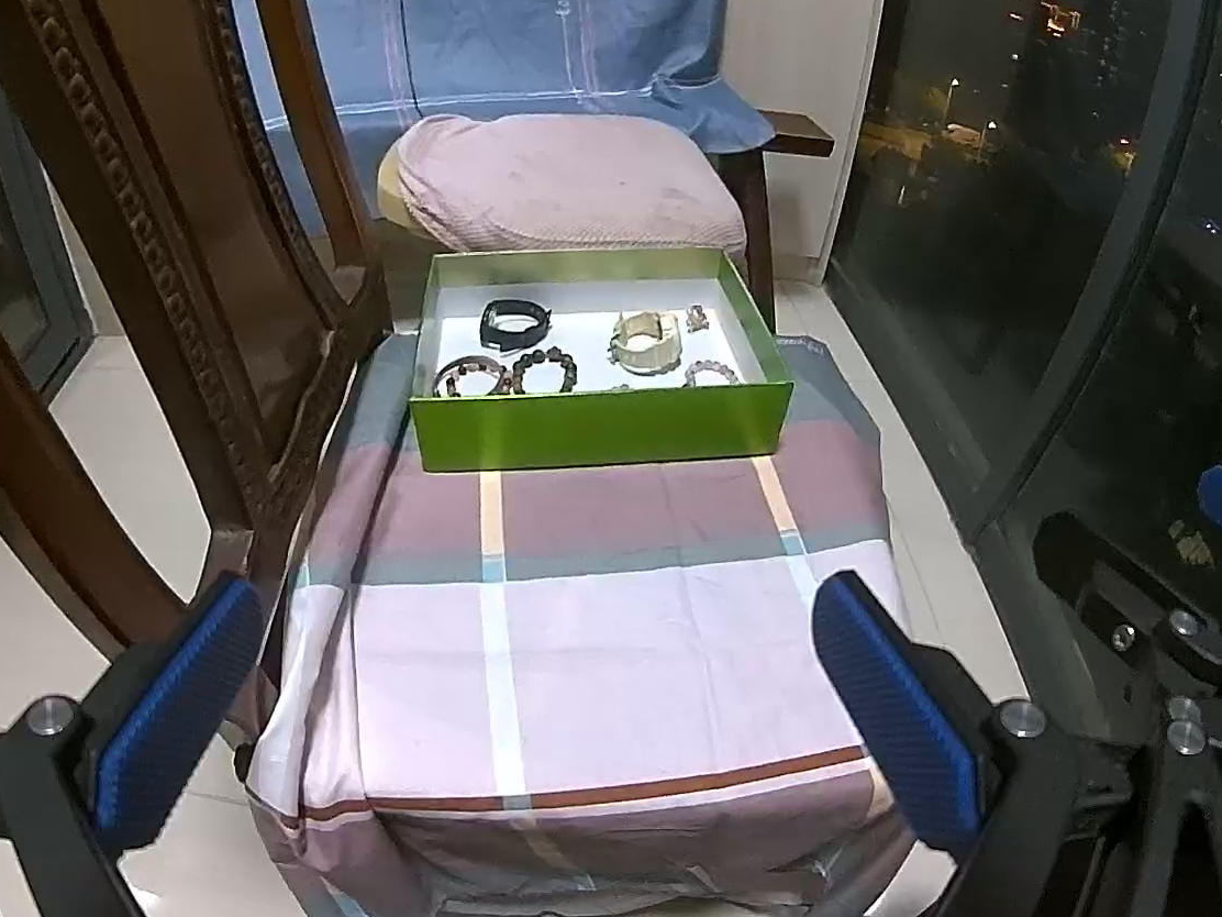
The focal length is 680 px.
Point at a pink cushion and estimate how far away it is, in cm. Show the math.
Position in the image: (568, 180)
Edges: (378, 177), (728, 191)
Size in the image = √((728 - 378)² + (191 - 177)²) = 350 px
Actual size ≈ 40.2 cm
Depth = focal length · actual size / size in the image = 680 · 40.2 / 350 = 78.1 cm
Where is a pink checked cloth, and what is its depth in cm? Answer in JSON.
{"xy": [590, 653], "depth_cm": 38.4}
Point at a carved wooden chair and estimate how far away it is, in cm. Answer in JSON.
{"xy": [80, 124], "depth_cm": 21.3}
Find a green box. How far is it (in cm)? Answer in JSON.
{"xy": [601, 431], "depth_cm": 48.0}
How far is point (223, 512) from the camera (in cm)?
33.1
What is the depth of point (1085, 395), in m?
0.693
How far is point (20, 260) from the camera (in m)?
1.043
